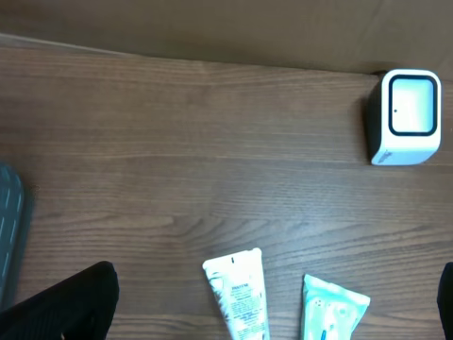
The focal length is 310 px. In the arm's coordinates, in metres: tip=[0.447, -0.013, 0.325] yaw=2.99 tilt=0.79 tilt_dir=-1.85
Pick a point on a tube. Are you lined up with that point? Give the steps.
Tube: at (232, 270)
Spot straight below the gripper: (240, 275)
Error right in the picture ≈ -0.009 m
Error up in the picture ≈ 0.006 m
Picture right, in the arm's axes = (cos(yaw), sin(yaw)) = (cos(2.99), sin(2.99)) = (-0.989, 0.151)
Picture up, in the arm's axes = (-sin(yaw), cos(yaw)) = (-0.151, -0.989)
Move = error right × picture right + error up × picture up = -0.009 × (-0.989, 0.151) + 0.006 × (-0.151, -0.989) = (0.008, -0.007) m
Target = tip + move = (0.447, -0.013) + (0.008, -0.007) = (0.455, -0.020) m
Length of the move = √(0.008² + (-0.007)²) = 0.011 m
Lined up (within 0.02 m)? 0.011 < 0.02, so yes
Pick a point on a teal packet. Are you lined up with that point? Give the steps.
Teal packet: at (335, 306)
Spot straight below the gripper: (240, 275)
Error right in the picture ≈ 0.122 m
Error up in the picture ≈ -0.037 m
Picture right, in the arm's axes = (cos(yaw), sin(yaw)) = (cos(2.99), sin(2.99)) = (-0.989, 0.151)
Picture up, in the arm's axes = (-sin(yaw), cos(yaw)) = (-0.151, -0.989)
Move = error right × picture right + error up × picture up = 0.122 × (-0.989, 0.151) + (-0.037) × (-0.151, -0.989) = (-0.115, 0.055) m
Target = tip + move = (0.447, -0.013) + (-0.115, 0.055) = (0.332, 0.042) m
Length of the move = √((-0.115)² + 0.055²) = 0.127 m
Lined up (within 0.02 m)? 0.127 ≥ 0.02, so no
